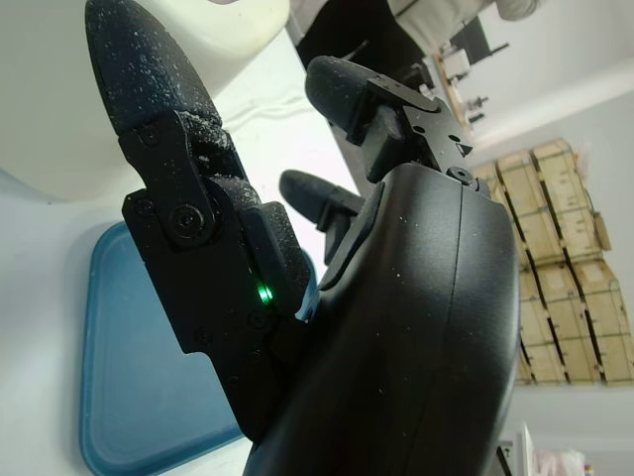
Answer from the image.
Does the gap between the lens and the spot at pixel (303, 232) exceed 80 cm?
no
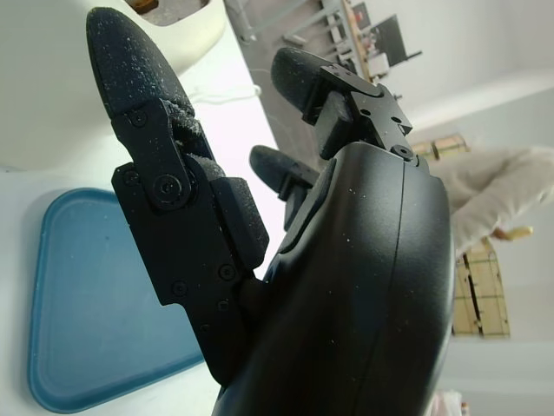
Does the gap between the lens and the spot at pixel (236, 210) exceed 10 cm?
no
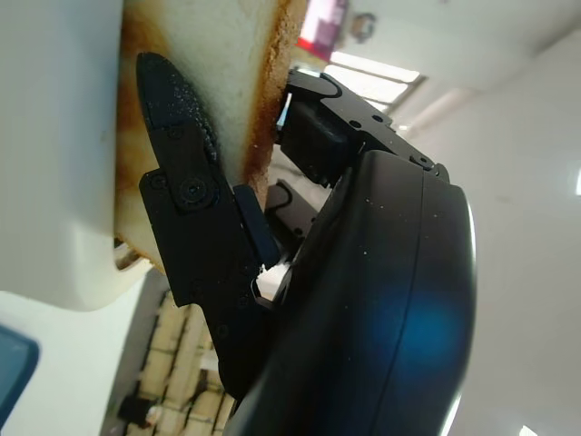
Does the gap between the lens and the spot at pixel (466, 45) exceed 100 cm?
yes
